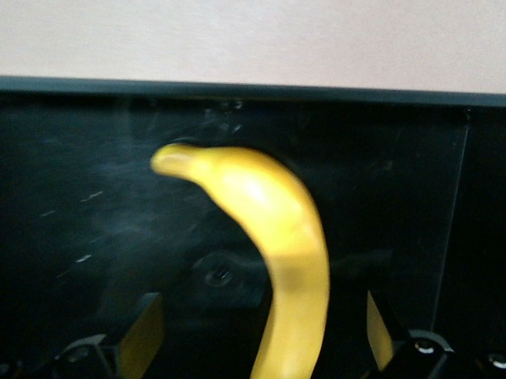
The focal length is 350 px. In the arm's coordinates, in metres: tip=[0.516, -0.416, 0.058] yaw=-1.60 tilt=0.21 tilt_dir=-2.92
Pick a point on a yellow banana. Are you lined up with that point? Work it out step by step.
Yellow banana: pixel (279, 244)
Spot straight below the gripper: (267, 268)
Error right in the image ≈ 0.008 m
Error up in the image ≈ 0.015 m
Image right, in the arm's axes = (cos(yaw), sin(yaw)) = (cos(-1.60), sin(-1.60)) = (-0.029, -1.000)
Image up, in the arm's axes = (-sin(yaw), cos(yaw)) = (1.000, -0.029)
Move = error right * image right + error up * image up = 0.008 * (-0.029, -1.000) + 0.015 * (1.000, -0.029) = (0.015, -0.008) m
Target = tip + move = (0.516, -0.416) + (0.015, -0.008) = (0.531, -0.424) m
Length of the move = sqrt(0.015^2 + (-0.008)^2) = 0.017 m
Lined up (within 0.02 m)? 0.017 < 0.02, so yes
